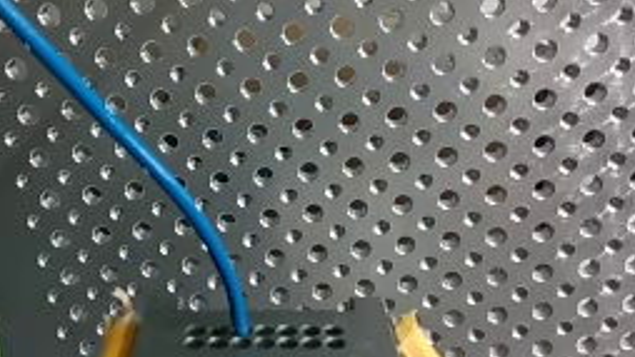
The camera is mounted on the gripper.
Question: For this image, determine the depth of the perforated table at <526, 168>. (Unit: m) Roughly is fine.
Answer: 0.34 meters

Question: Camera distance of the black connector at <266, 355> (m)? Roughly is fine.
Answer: 0.11 meters

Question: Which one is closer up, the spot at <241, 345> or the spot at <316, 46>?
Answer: the spot at <241, 345>

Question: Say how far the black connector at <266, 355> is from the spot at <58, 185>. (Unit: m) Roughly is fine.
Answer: 0.25 meters

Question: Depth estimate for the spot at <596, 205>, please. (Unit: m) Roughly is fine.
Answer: 0.34 meters

